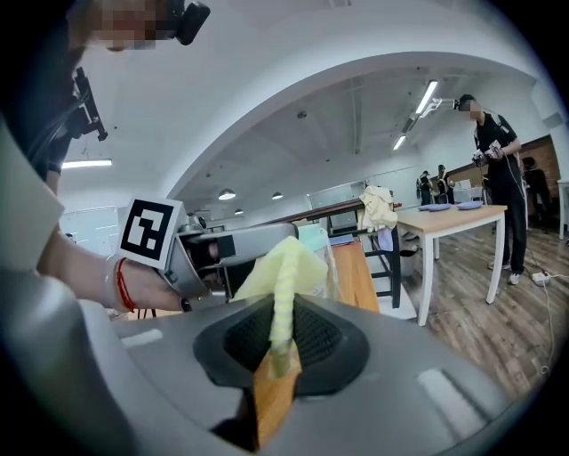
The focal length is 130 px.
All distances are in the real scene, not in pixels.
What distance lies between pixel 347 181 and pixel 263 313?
19.989ft

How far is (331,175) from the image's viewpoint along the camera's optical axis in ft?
17.641

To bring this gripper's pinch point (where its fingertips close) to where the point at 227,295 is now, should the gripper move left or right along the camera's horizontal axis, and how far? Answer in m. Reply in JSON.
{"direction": "left", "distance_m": 0.059}

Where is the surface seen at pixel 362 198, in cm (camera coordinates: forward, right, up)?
(81.6, 52.3, 20.5)

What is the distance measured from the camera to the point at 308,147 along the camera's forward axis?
13.377 feet

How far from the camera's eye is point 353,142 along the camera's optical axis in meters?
4.081

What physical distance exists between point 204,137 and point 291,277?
2182mm

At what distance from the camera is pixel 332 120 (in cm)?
290.9

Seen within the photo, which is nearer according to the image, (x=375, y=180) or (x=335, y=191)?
(x=375, y=180)

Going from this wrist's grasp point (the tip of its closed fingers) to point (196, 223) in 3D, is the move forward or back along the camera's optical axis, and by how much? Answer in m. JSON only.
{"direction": "forward", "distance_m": 0.049}

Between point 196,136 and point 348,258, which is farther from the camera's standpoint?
point 196,136

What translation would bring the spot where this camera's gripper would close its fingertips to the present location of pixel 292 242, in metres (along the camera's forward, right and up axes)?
(0.002, 0.013, 0.042)

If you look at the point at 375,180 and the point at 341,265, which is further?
the point at 375,180

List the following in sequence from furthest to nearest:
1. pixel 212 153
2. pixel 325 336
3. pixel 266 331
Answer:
pixel 212 153, pixel 266 331, pixel 325 336

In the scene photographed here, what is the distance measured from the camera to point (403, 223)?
2.724 ft

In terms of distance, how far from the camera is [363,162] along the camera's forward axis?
15.415ft

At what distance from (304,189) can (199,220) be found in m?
6.246

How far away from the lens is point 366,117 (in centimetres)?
272.5

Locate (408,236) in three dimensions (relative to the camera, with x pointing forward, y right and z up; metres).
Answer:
(2.387, 2.796, -0.173)

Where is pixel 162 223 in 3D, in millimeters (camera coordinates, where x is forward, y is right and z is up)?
(98, -111, 5)

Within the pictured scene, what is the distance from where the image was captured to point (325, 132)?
338.7cm

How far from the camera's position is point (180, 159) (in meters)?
1.901

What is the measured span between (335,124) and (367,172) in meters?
2.611

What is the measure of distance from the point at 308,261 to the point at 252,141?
4003 millimetres

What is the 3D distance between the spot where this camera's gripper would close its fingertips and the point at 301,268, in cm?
3.0

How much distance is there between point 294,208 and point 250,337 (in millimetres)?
6375

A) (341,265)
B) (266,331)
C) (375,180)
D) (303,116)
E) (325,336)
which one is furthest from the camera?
(375,180)
